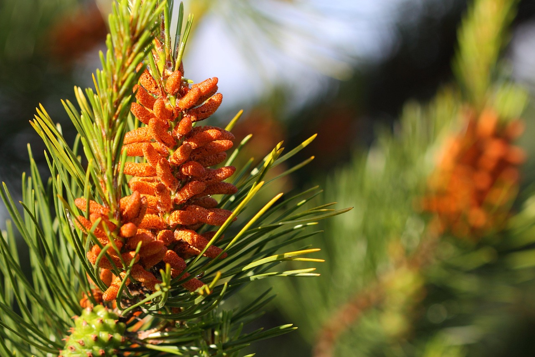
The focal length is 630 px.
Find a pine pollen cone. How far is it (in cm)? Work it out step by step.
Location: (165, 186)
Edge pixels: (136, 286), (181, 70)
Apparent span = √((181 - 136)² + (286 - 70)²) = 221 px
True span ≈ 5.2 cm
Distance = focal length × true span / apparent span = 630 × 5.2 / 221 = 14.8 cm
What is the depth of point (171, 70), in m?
0.15
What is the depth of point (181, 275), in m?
0.15
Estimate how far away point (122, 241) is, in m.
0.14
